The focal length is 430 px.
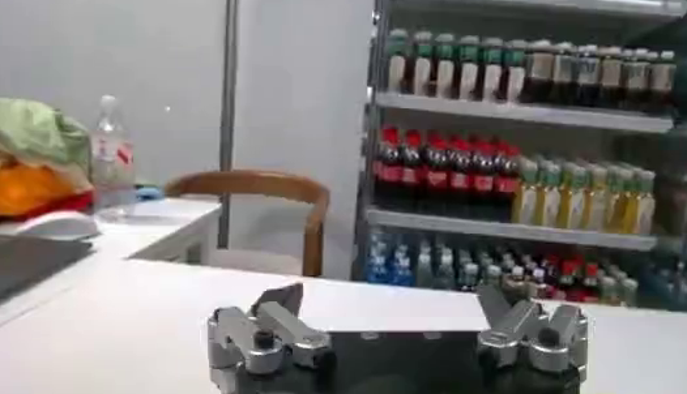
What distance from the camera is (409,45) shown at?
127.0 cm

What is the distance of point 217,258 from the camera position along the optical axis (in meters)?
1.58

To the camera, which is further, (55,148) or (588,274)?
(588,274)

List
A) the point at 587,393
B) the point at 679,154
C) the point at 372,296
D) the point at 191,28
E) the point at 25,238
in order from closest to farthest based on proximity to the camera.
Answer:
1. the point at 587,393
2. the point at 372,296
3. the point at 25,238
4. the point at 679,154
5. the point at 191,28

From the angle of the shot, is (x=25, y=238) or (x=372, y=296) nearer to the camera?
(x=372, y=296)

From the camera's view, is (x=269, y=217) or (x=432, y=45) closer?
(x=432, y=45)

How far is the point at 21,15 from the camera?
193.9 cm

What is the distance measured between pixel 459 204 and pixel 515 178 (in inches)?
7.41

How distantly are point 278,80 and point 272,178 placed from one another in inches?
19.25

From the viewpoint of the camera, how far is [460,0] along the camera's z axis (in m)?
1.27

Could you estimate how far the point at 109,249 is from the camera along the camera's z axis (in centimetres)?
67.2

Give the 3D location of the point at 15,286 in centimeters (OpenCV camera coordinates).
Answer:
(-37.3, 10.2, 51.1)

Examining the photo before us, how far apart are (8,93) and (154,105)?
0.68 m

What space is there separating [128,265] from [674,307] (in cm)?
141.2

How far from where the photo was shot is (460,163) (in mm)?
1297

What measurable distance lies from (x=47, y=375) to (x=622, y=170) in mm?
1455

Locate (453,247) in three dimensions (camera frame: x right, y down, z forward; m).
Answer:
(0.388, 0.176, 1.498)

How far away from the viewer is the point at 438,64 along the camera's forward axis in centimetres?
127.0

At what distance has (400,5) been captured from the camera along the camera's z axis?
1.42m

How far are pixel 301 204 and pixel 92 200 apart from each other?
3.739 ft

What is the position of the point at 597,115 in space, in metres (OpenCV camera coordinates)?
(0.738, -0.237, 1.202)

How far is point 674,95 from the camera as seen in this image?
123.3cm

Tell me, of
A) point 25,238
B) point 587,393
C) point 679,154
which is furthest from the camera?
point 679,154
